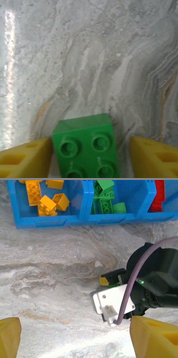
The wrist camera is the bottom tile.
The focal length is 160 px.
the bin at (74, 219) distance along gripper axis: 30 cm
